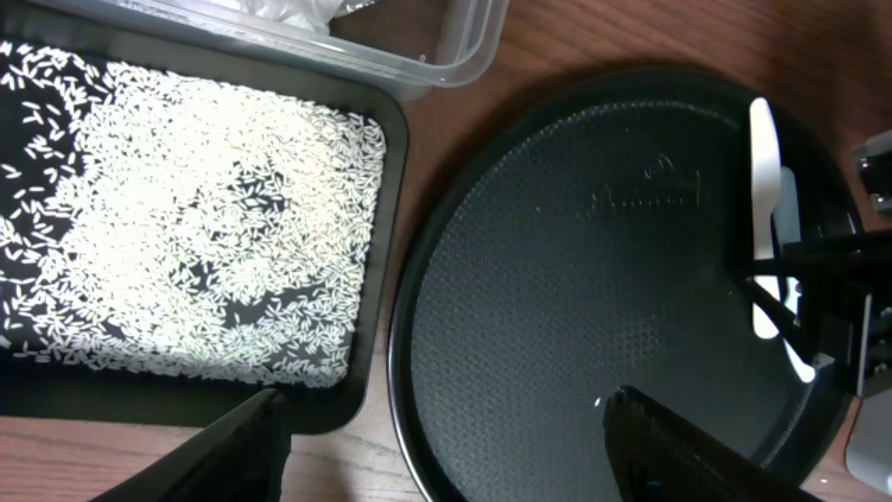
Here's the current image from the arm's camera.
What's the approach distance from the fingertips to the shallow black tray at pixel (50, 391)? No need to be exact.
0.11 metres

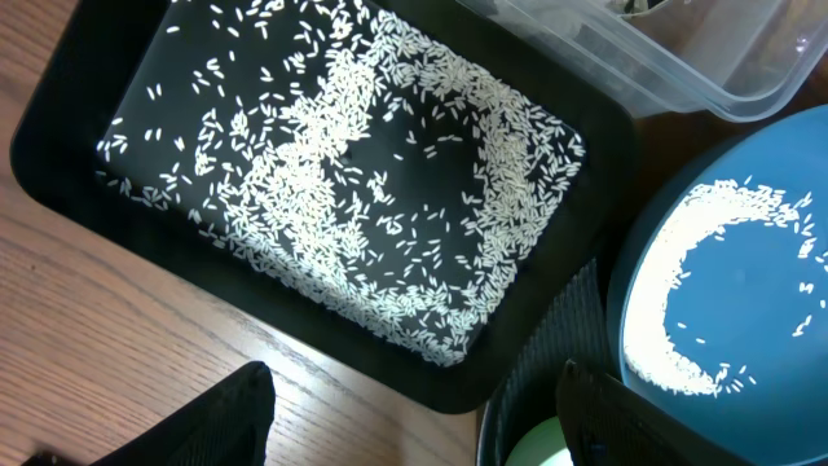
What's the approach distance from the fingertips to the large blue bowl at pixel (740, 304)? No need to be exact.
0.15 metres

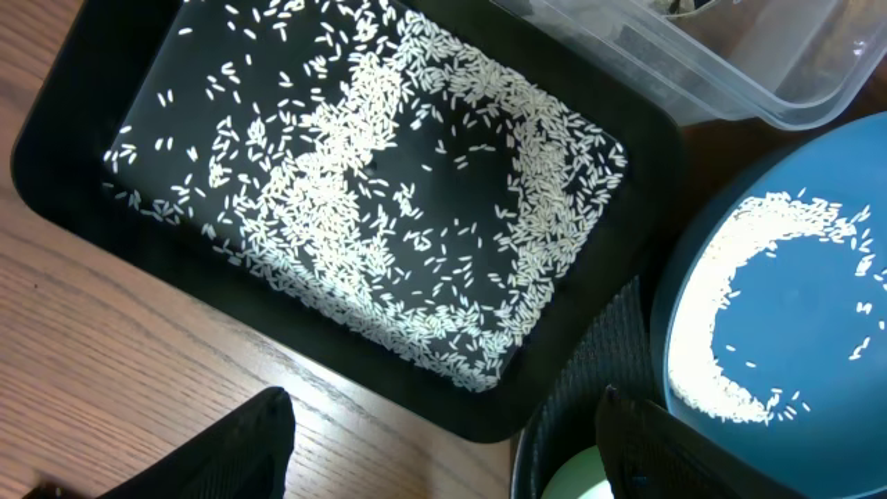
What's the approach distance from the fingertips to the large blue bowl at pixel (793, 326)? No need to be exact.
0.15 metres

